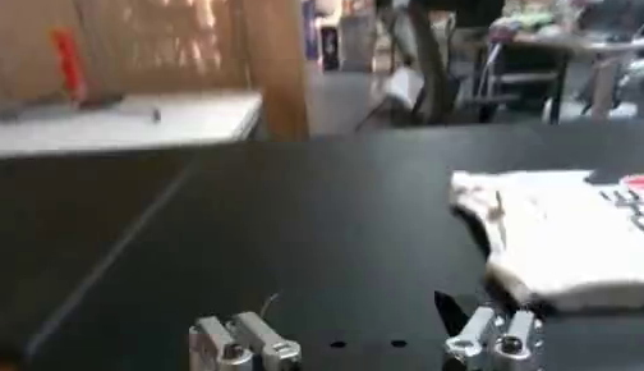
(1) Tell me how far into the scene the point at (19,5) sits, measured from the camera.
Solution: 140 cm
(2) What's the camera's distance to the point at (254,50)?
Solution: 135 cm
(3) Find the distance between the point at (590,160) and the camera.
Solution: 56 cm
